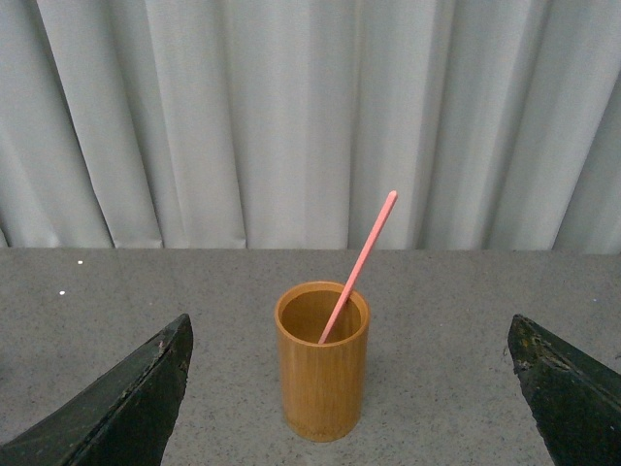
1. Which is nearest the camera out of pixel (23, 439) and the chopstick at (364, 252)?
pixel (23, 439)
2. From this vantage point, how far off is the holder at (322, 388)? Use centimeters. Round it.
32 cm
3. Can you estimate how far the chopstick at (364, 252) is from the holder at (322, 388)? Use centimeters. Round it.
12 cm
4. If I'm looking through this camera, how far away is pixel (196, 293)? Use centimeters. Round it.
54 cm
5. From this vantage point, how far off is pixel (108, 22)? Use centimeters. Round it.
48 cm
